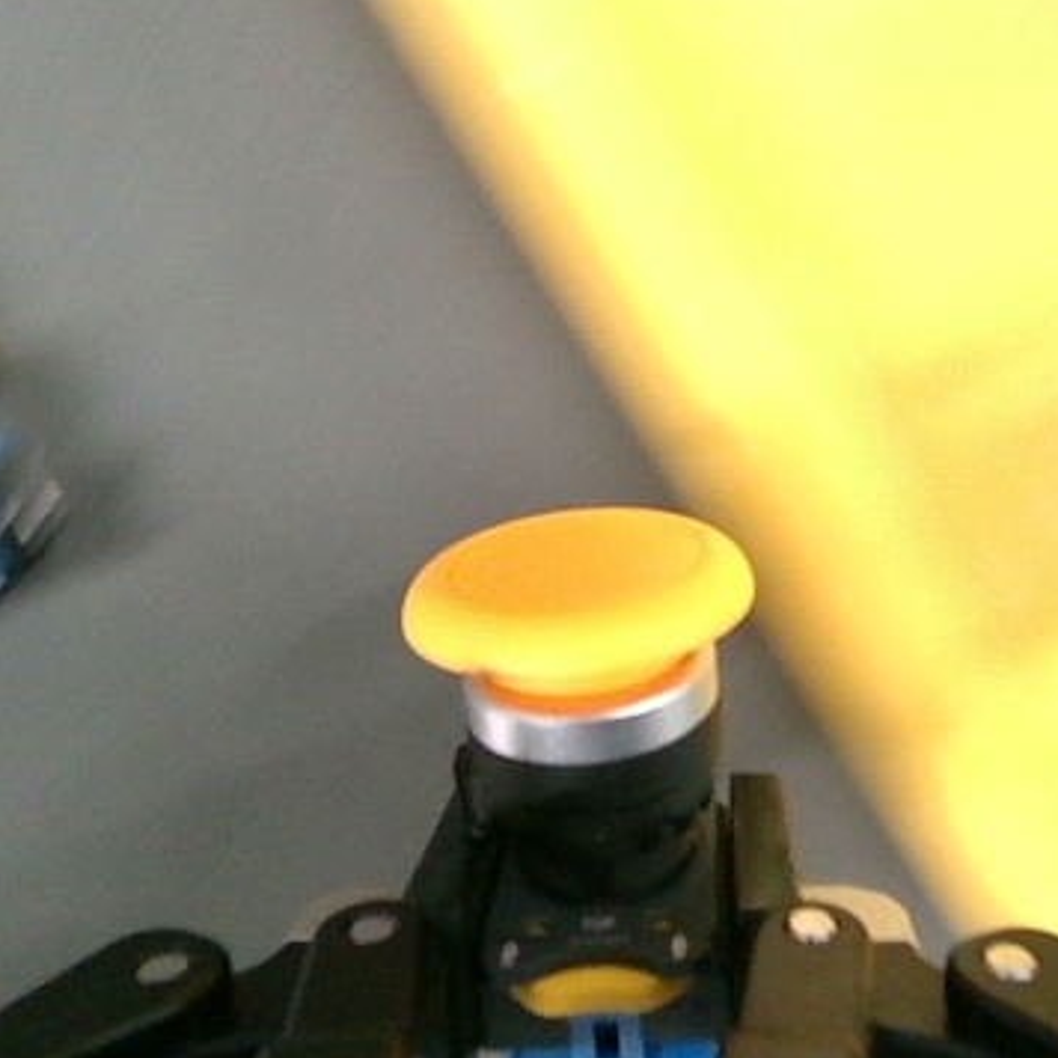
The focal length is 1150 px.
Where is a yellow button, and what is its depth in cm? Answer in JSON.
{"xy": [566, 607], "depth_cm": 12.3}
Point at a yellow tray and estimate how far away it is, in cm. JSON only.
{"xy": [1050, 161], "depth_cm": 19.8}
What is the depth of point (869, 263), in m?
0.200
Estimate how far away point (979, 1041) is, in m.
0.104
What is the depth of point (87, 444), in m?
0.199
